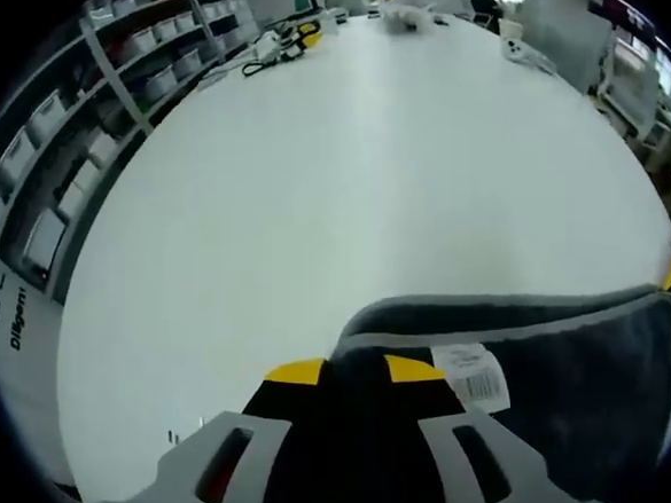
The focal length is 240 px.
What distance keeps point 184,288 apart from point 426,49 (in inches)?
23.42

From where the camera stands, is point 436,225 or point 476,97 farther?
point 476,97

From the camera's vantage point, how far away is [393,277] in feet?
0.514

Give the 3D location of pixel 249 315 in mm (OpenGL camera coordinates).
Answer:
(-64, -47, -170)

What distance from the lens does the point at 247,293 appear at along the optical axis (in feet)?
0.589

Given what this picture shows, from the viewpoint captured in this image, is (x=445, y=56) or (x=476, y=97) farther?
(x=445, y=56)

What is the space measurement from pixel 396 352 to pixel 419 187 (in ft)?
0.428

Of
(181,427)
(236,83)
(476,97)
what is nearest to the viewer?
(181,427)

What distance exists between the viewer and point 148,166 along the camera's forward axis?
41.0cm

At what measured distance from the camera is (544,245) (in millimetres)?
133

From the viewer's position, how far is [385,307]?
0.142 m

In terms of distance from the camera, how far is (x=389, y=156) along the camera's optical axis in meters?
0.211

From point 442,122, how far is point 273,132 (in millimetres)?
210

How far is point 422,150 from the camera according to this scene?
8.11 inches

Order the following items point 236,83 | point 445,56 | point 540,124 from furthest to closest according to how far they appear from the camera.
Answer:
point 236,83, point 445,56, point 540,124

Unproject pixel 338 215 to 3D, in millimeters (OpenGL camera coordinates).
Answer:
(3, 28, -192)

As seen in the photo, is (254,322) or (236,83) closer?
(254,322)

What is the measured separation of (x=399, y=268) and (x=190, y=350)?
0.180 metres

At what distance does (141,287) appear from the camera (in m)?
0.224

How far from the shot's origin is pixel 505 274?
13.5 centimetres

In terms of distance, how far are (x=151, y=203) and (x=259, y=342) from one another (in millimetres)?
320

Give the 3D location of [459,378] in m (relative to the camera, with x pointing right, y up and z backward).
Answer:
(0.061, -0.064, -0.099)

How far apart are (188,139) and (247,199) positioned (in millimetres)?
313
